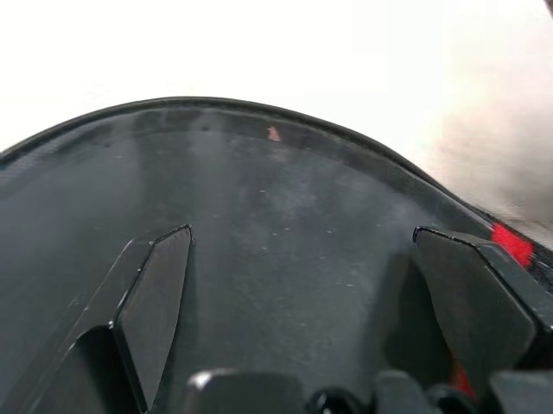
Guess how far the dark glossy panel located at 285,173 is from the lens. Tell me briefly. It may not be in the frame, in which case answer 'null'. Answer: The dark glossy panel located at 285,173 lies at roughly 12.9 cm from the camera.
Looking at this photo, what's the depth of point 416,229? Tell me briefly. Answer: Point 416,229 lies at roughly 11.0 cm from the camera.
